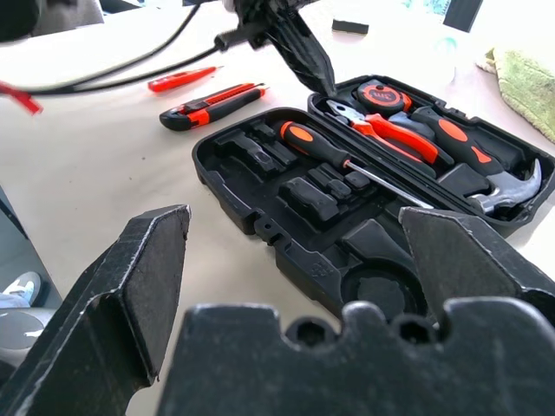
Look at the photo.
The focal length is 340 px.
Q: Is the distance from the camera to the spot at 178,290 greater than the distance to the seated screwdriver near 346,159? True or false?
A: False
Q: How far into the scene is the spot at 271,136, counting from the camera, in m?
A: 0.333 m
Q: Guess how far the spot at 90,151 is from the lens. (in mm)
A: 345 mm
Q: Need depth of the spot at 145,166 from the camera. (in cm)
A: 33.2 cm
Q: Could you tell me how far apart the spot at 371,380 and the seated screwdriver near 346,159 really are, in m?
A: 0.283 m
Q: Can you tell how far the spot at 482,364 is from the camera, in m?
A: 0.045 m
